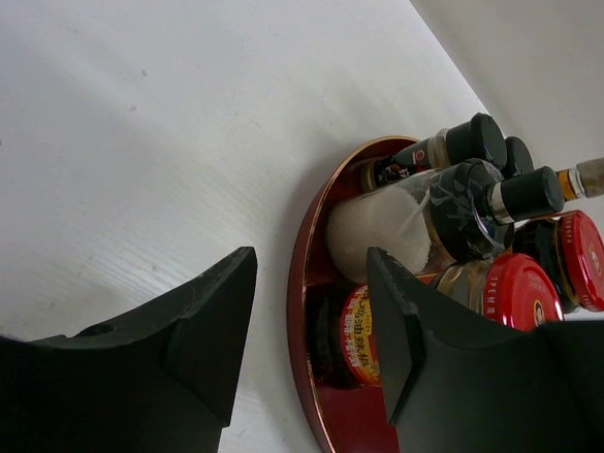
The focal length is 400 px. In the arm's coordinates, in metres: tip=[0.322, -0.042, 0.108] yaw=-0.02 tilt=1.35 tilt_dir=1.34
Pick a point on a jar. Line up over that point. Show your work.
Jar: at (435, 220)
Going straight down, the gripper lands at: (189, 290)
Error right in the image ≈ 0.088 m
Error up in the image ≈ 0.037 m
Image right, in the arm's axes = (cos(yaw), sin(yaw)) = (cos(-0.02), sin(-0.02)) = (1.000, -0.020)
Image up, in the arm's axes = (-sin(yaw), cos(yaw)) = (0.020, 1.000)
Move = error right · image right + error up · image up = 0.088 · (1.000, -0.020) + 0.037 · (0.020, 1.000) = (0.089, 0.035) m
New position = tip + move = (0.322, -0.042) + (0.089, 0.035) = (0.411, -0.007) m
Distance to move = √(0.089² + 0.035²) = 0.096 m
Lined up already (within 0.02 m)? 0.096 ≥ 0.02, so no
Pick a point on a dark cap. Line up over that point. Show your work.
Dark cap: at (476, 138)
Going straight down, the gripper lands at: (189, 290)
Error right in the image ≈ 0.125 m
Error up in the image ≈ 0.099 m
Image right, in the arm's axes = (cos(yaw), sin(yaw)) = (cos(-0.02), sin(-0.02)) = (1.000, -0.020)
Image up, in the arm's axes = (-sin(yaw), cos(yaw)) = (0.020, 1.000)
Move = error right · image right + error up · image up = 0.125 · (1.000, -0.020) + 0.099 · (0.020, 1.000) = (0.127, 0.097) m
New position = tip + move = (0.322, -0.042) + (0.127, 0.097) = (0.449, 0.055) m
Distance to move = √(0.127² + 0.097²) = 0.160 m
Lined up already (within 0.02 m)? 0.160 ≥ 0.02, so no
